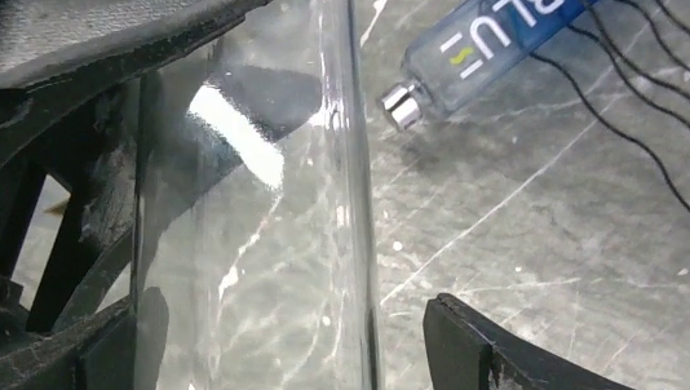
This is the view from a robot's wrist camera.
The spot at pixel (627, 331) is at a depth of 43 centimetres.
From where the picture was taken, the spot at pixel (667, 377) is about 41 centimetres away.
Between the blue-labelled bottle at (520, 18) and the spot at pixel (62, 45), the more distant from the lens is the blue-labelled bottle at (520, 18).
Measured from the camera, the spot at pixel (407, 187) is 49 centimetres away.
